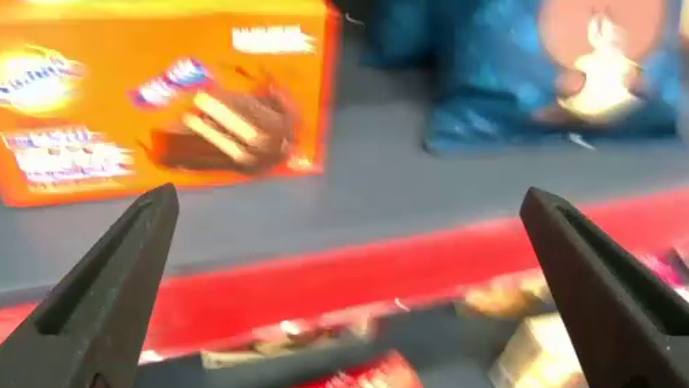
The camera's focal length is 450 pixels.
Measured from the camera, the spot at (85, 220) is 23.6cm away.
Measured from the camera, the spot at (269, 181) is 28.4cm away.
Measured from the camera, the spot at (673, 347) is 7.4cm away.
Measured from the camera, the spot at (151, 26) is 20.6cm away.
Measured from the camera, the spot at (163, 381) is 57.6cm away.
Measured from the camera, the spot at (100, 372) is 7.2cm away.
